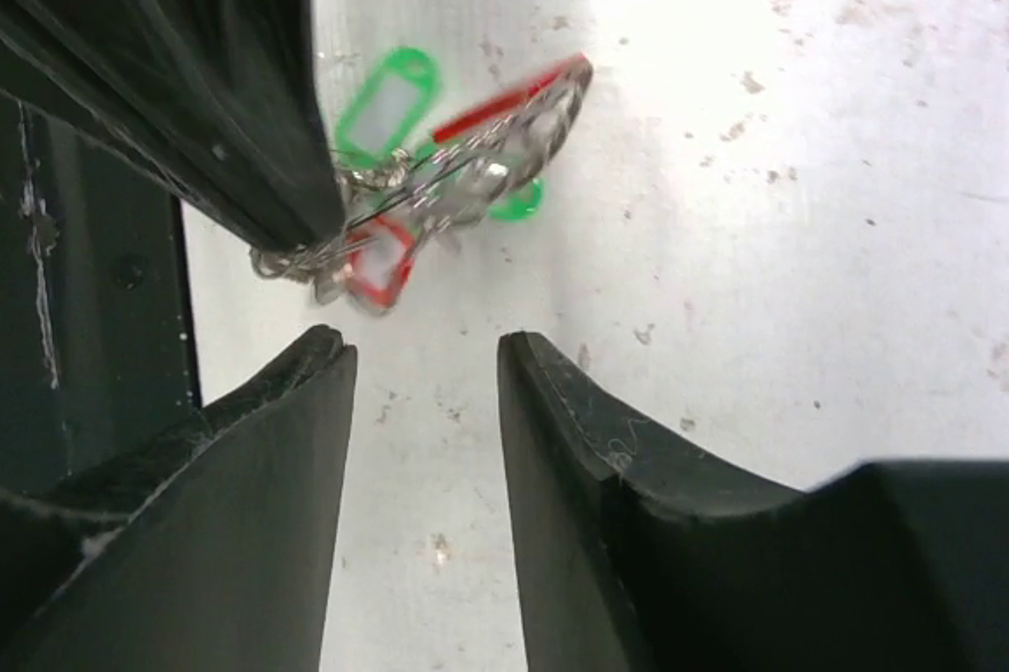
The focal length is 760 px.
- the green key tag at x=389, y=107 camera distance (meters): 0.281
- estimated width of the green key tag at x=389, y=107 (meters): 0.025
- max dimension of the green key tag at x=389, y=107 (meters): 0.049
